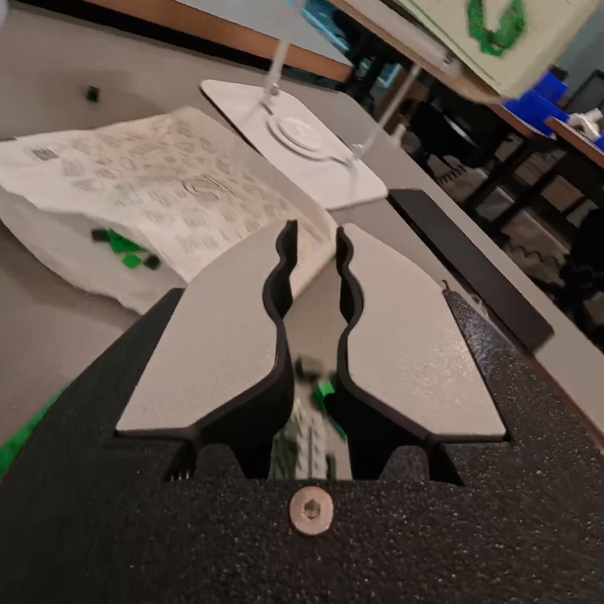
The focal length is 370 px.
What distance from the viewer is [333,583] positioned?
48 mm

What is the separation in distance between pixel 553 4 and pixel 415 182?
0.909 feet

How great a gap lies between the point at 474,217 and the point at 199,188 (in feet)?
6.42

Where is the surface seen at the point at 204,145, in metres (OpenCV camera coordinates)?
(-0.084, -0.140, 0.311)

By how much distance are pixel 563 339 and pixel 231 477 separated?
505 mm

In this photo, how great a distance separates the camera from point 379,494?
0.06m

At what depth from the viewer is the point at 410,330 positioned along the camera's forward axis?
0.272 feet

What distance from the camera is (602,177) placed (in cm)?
125.3

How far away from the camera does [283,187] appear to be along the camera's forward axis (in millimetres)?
317

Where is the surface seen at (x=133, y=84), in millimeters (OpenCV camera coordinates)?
(-165, -217, 345)

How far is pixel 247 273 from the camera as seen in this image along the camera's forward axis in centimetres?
9.9

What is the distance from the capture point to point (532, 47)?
29.0 centimetres

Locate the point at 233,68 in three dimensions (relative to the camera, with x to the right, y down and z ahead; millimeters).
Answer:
(-94, -330, 481)

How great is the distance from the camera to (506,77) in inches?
11.88

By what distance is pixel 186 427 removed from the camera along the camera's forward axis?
0.07m
